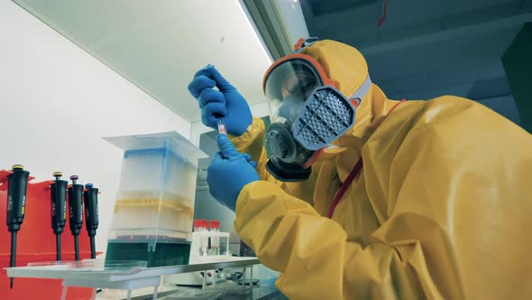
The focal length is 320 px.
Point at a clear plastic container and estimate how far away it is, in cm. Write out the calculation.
Position in the image: (155, 189)
Edge pixels: (150, 249), (165, 133)
Size in the image = sqrt((165 - 150)^2 + (249 - 133)^2) = 117 px
Real size: about 20.5 cm
Depth = focal length * real size / size in the image = 320 * 20.5 / 117 = 56.1 cm
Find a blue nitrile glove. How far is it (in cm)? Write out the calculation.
Position in the image: (229, 173)
Edge pixels: (226, 135), (227, 207)
Size in the image = sqrt((227 - 226)^2 + (207 - 135)^2) = 72 px
Real size: about 14.5 cm
Depth = focal length * real size / size in the image = 320 * 14.5 / 72 = 64.4 cm
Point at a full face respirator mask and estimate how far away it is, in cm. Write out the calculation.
Position in the image: (304, 115)
Edge pixels: (290, 181), (315, 60)
Size in the image = sqrt((315 - 290)^2 + (181 - 60)^2) = 124 px
Real size: about 25.4 cm
Depth = focal length * real size / size in the image = 320 * 25.4 / 124 = 65.5 cm
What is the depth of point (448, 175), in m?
0.442
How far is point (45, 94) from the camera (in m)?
0.812
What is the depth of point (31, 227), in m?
0.577
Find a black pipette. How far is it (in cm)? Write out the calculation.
Position in the image: (16, 206)
Edge pixels: (11, 287), (19, 164)
Size in the image = sqrt((19 - 11)^2 + (287 - 164)^2) = 123 px
Real size: about 20.9 cm
Depth = focal length * real size / size in the image = 320 * 20.9 / 123 = 54.4 cm
